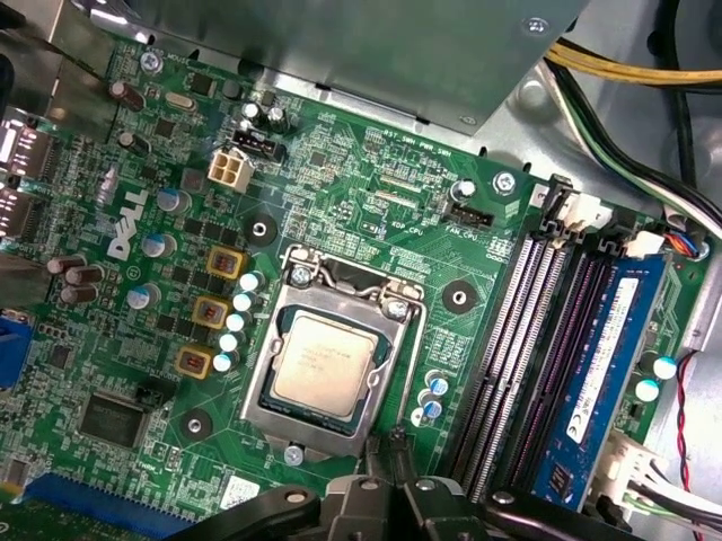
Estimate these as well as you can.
the silvery square cpu seen at [324, 358] distance from lens (inches)	6.1
pixel [553, 490] camera depth (inches)	5.5
more remote of pixel [346, 273] and pixel [384, 490]	pixel [346, 273]
sensor-to-pixel [524, 95] distance (inches)	6.5
